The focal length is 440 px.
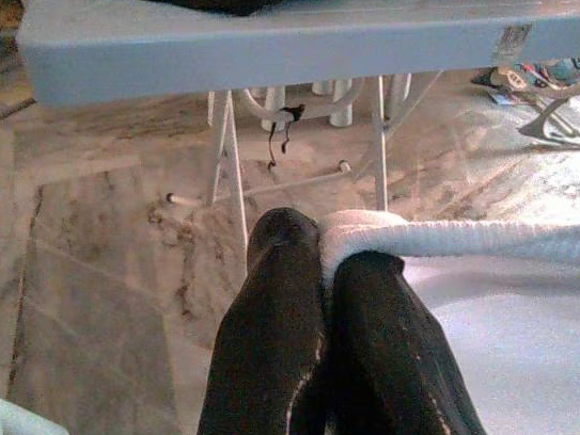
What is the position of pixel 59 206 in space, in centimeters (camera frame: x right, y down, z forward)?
(-62.7, -3.1, 116.6)

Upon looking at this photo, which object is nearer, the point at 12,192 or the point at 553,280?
the point at 553,280

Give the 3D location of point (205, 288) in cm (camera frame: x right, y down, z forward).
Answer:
(-19.6, 16.4, 100.7)

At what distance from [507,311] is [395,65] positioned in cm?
30.7

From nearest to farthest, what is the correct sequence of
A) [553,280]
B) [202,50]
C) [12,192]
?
1. [553,280]
2. [202,50]
3. [12,192]

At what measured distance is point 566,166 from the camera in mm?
1421

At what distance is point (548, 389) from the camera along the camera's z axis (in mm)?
98

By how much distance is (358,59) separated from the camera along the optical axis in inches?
13.92

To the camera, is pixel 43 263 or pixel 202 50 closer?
pixel 202 50

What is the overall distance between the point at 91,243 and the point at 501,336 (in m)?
1.121

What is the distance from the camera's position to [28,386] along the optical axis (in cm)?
83.3

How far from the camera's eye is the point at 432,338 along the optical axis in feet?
0.203

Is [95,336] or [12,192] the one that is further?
[12,192]

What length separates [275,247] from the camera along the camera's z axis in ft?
0.244

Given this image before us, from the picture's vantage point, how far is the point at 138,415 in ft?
2.640

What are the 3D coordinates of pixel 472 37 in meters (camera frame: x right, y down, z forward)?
(0.161, -0.159, 0.377)

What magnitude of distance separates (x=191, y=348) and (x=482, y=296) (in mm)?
869

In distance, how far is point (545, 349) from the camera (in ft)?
0.337

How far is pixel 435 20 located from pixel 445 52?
0.097 feet

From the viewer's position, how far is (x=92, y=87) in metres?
0.302

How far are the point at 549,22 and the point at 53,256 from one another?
1078mm

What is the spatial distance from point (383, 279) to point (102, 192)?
127.6 centimetres

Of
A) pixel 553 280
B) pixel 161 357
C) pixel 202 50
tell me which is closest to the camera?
pixel 553 280
